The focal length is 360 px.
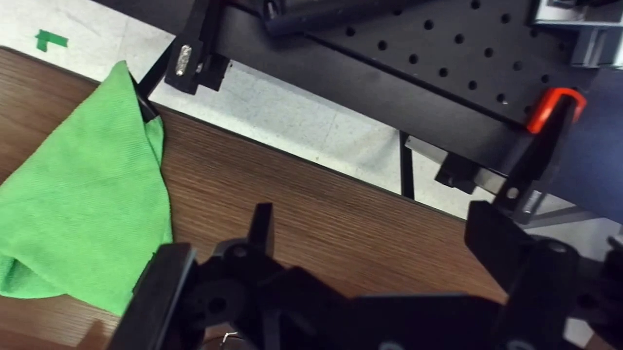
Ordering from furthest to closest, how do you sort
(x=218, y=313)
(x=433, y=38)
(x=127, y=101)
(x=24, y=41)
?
(x=24, y=41) > (x=127, y=101) > (x=433, y=38) > (x=218, y=313)

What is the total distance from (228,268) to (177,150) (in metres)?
0.252

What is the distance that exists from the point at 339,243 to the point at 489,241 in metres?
0.245

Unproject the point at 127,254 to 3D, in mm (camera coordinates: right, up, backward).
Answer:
(-180, -76, -347)

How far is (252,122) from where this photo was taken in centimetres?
101.1

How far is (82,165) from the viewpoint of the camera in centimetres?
31.6

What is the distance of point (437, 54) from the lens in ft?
0.848

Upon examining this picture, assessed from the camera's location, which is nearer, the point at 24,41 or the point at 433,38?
the point at 433,38

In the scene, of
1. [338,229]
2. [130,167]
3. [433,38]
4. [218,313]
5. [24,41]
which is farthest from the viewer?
[24,41]

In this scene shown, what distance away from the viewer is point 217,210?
35.5cm

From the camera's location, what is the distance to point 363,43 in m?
0.253

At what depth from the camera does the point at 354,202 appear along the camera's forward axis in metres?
0.361

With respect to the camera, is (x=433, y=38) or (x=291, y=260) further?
(x=291, y=260)

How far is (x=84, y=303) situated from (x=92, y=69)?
77.9 centimetres

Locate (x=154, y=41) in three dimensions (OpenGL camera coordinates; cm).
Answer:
(-40.8, 35.0, -92.4)

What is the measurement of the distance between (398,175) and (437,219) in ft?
2.375

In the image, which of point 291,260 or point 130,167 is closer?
point 130,167

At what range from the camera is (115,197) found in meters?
0.330

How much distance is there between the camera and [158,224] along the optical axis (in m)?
0.345

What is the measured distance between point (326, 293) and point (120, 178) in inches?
11.69

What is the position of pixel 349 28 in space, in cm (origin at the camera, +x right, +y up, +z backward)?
(2.6, 10.4, -25.1)

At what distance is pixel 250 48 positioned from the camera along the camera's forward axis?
253 millimetres

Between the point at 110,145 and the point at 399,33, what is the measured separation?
256mm
